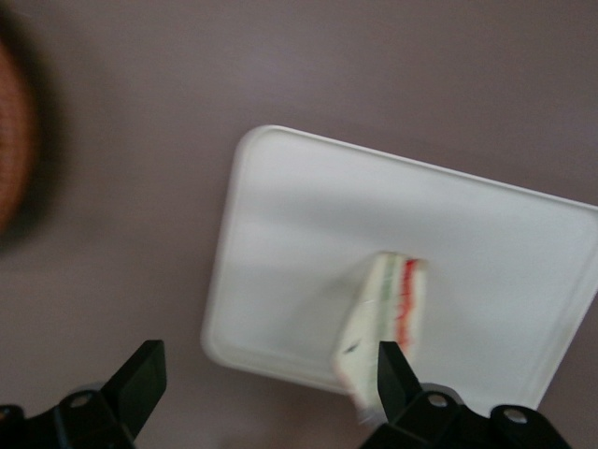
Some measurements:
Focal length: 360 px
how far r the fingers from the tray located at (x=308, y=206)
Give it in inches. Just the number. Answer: 8.4
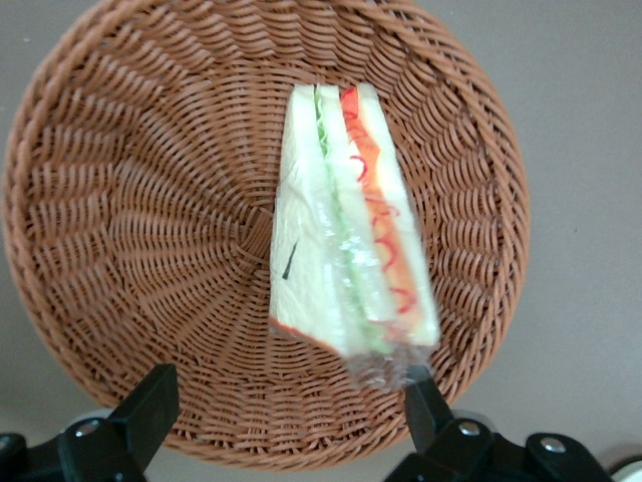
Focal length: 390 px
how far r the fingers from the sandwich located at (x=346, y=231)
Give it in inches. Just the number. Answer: 2.5
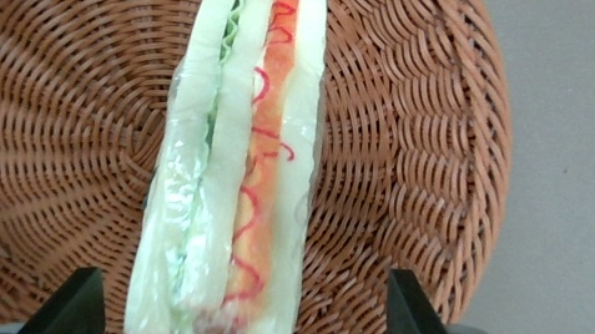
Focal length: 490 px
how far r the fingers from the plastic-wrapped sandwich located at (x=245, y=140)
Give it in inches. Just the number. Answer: 1.9
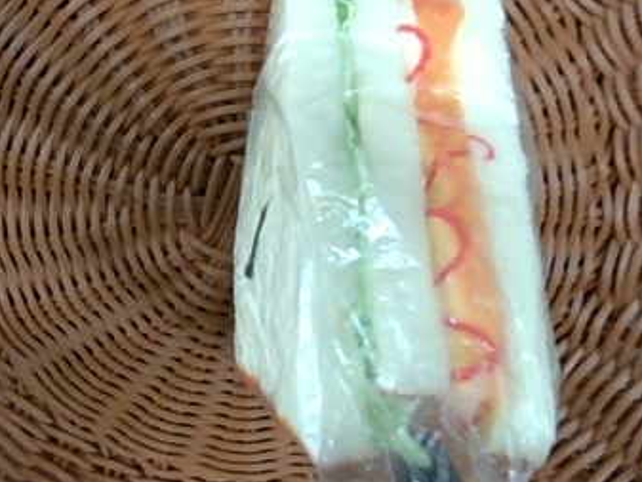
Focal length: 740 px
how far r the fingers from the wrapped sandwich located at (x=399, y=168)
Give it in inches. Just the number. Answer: 3.0
